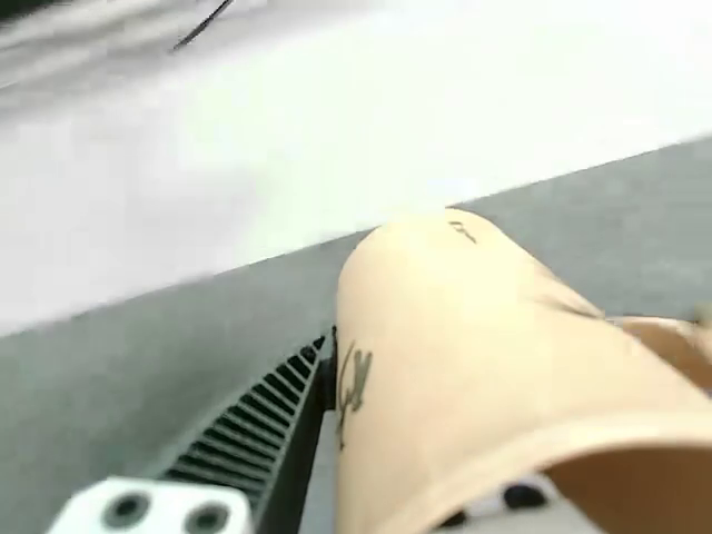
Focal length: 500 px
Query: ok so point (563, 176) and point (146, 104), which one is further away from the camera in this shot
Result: Point (563, 176).
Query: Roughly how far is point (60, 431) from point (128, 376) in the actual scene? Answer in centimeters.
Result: 7.0 centimetres.
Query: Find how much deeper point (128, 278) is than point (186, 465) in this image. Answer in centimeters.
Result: 40.4 centimetres.
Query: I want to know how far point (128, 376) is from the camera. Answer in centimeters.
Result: 45.3 centimetres.
